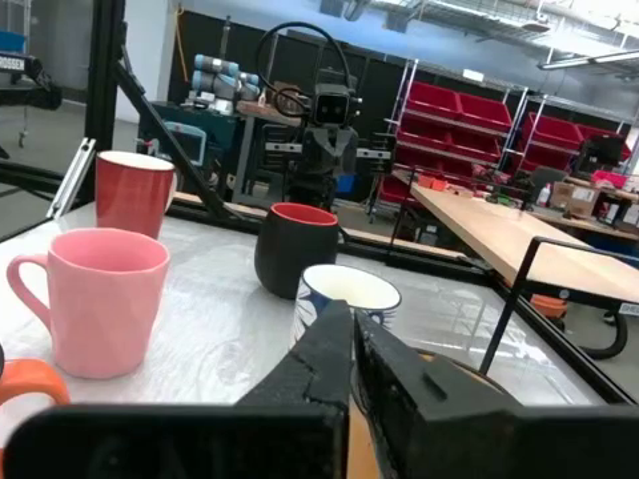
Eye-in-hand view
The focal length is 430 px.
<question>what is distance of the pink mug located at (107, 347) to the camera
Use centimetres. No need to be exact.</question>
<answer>33</answer>
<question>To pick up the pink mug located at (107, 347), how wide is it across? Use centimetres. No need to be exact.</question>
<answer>12</answer>
